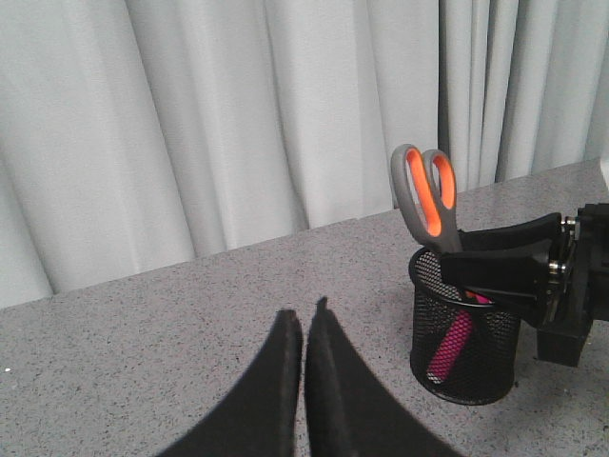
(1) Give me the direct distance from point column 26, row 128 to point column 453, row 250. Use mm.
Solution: 433 millimeters
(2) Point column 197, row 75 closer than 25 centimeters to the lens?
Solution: No
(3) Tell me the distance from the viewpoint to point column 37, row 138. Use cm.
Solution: 49.1 centimeters
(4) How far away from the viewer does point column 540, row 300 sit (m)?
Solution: 0.275 meters
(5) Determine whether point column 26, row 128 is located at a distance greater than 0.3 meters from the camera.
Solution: Yes
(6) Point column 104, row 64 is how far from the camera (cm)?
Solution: 43.8 centimeters
